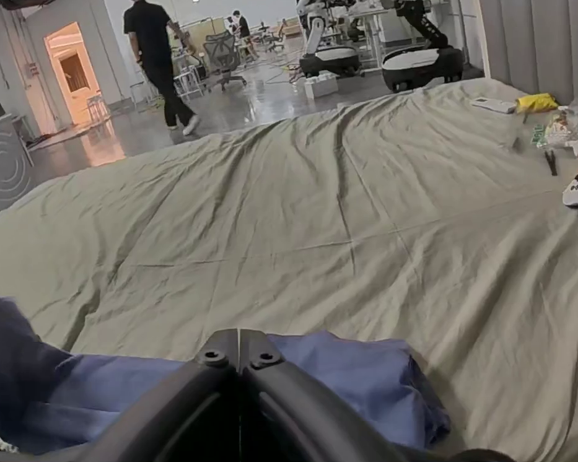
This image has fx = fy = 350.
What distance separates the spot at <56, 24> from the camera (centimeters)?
559cm
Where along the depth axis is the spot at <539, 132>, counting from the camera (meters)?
0.65m
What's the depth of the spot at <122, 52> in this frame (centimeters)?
611cm
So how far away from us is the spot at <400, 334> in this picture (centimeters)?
38cm
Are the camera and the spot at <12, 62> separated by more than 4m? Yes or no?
yes
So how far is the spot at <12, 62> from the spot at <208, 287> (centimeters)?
839cm
